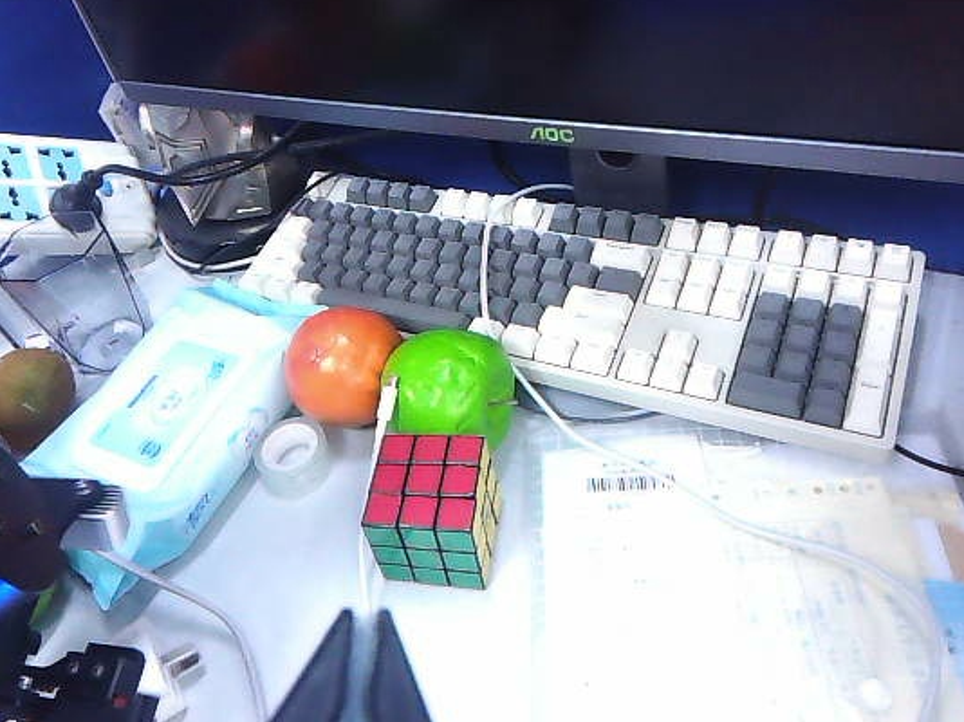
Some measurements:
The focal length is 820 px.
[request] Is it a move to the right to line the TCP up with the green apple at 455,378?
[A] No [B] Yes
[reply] [B] Yes
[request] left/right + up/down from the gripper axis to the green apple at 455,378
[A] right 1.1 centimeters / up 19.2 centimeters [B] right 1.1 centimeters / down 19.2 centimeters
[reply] [B] right 1.1 centimeters / down 19.2 centimeters
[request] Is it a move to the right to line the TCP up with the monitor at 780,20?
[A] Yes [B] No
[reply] [A] Yes
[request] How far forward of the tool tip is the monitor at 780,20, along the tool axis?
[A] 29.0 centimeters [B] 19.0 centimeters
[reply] [A] 29.0 centimeters
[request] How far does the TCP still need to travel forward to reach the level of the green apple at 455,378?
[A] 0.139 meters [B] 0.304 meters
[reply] [B] 0.304 meters
